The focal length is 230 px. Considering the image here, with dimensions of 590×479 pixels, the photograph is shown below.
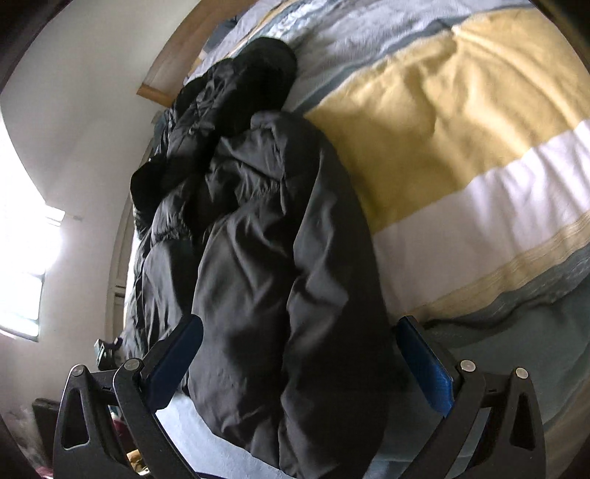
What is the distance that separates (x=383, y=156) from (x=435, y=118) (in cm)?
5.5

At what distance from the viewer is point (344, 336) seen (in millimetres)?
107

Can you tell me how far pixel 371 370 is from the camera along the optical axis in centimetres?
10.3

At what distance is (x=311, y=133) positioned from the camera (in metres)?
0.171

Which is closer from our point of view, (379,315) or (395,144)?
(379,315)

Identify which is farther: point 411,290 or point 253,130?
point 253,130

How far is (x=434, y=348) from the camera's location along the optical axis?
0.244 ft

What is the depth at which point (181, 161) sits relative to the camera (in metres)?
0.259

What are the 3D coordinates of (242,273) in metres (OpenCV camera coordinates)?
(-0.038, 0.016, 0.150)

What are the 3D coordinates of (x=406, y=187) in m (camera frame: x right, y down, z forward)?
(0.071, -0.042, 0.134)

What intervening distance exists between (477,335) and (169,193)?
1.129 ft

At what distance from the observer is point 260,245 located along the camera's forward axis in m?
0.152

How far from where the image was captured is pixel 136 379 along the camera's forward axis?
55mm

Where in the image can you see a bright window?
(26, 258)

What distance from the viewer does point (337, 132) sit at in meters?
0.177

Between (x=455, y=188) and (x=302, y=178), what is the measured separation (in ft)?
0.338

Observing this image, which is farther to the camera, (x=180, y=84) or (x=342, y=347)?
(x=180, y=84)

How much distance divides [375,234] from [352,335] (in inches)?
2.57
